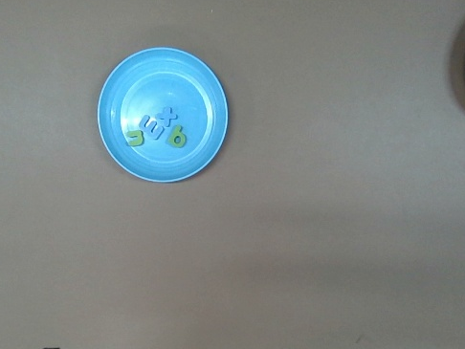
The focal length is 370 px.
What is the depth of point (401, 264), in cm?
63.3
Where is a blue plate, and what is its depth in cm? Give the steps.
Location: (163, 104)
Opposite edges: (162, 48), (162, 182)
Size in pixels = 182 - 48 = 134 px
True size ~ 20.1 cm
Depth = focal length * true size / size in pixels = 370 * 20.1 / 134 = 55.5 cm
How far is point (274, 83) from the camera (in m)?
0.579
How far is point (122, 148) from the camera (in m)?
0.589
